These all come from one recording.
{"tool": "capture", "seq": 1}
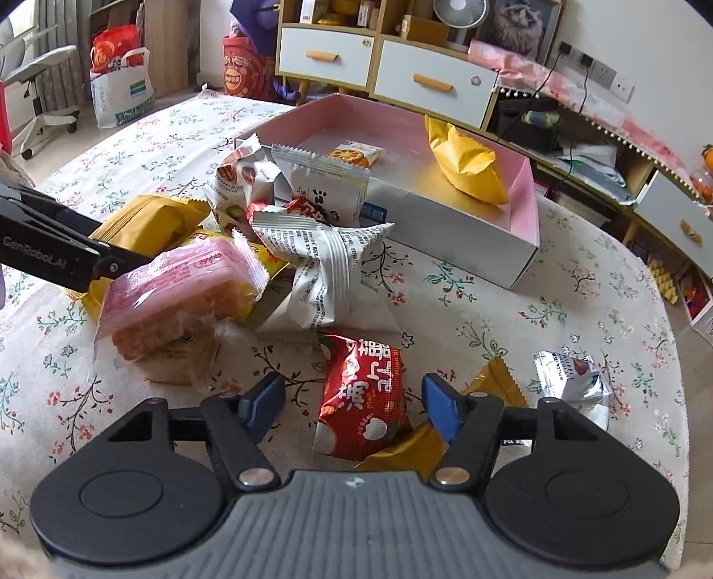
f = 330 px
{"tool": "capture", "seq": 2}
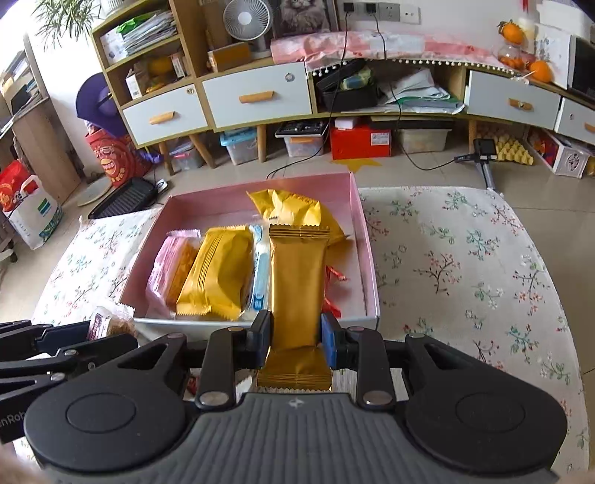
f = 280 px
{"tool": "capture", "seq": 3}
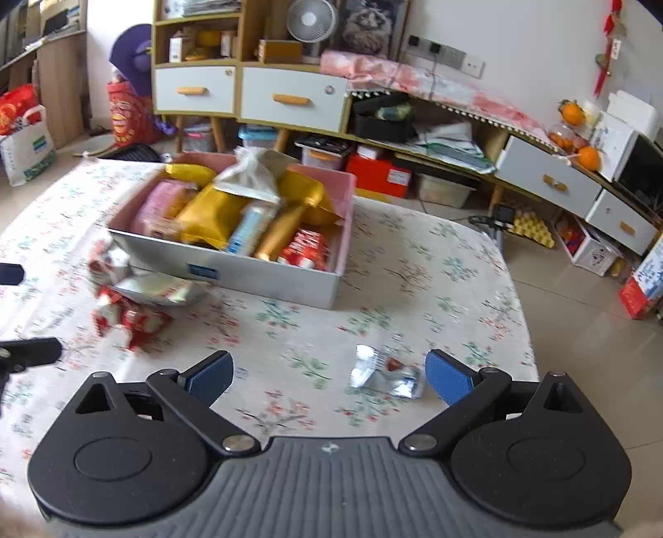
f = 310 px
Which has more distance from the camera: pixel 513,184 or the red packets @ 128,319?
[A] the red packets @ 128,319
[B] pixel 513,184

B

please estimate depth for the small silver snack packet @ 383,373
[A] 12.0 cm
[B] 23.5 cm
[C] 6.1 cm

B

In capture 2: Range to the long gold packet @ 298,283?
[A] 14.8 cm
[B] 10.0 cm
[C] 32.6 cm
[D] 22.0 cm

A

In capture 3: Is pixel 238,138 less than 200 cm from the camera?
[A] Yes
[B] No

A

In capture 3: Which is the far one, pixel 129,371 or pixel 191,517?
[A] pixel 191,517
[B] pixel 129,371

B

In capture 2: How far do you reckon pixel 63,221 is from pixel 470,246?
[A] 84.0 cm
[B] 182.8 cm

B

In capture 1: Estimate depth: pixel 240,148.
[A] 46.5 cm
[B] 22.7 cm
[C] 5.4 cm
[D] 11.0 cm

B

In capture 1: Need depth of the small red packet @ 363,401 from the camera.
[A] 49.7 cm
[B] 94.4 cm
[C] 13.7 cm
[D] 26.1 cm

C

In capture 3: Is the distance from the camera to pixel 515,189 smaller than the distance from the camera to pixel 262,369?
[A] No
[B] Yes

A

